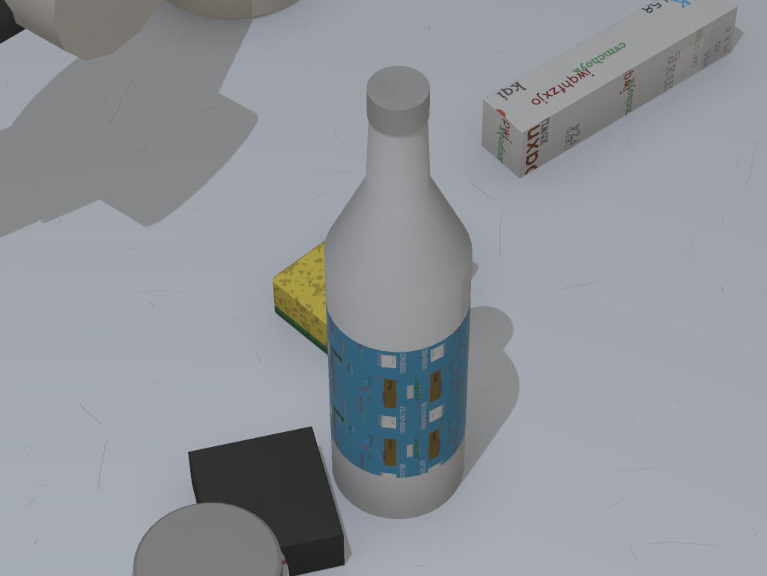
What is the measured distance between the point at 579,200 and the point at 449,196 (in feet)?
0.271

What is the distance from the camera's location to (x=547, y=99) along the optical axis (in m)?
1.388

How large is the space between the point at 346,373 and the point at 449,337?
2.42 inches

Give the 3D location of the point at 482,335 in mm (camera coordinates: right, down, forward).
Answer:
(60, 29, 1318)

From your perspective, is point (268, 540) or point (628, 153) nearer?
point (268, 540)

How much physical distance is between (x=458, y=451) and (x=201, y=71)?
38.3 centimetres

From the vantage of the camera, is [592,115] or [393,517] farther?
[592,115]

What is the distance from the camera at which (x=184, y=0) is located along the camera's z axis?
1493 millimetres

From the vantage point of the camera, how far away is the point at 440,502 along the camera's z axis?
48.53 inches

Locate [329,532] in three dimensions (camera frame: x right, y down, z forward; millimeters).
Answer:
(-30, 133, 1187)

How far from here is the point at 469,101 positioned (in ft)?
4.751

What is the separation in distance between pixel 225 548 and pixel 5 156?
0.416m

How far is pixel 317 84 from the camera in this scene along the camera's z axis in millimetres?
1460

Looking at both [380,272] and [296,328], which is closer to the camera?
[380,272]

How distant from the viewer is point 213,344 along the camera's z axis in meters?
1.314

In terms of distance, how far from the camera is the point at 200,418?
50.30 inches

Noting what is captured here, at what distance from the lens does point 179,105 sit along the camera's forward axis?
4.748ft
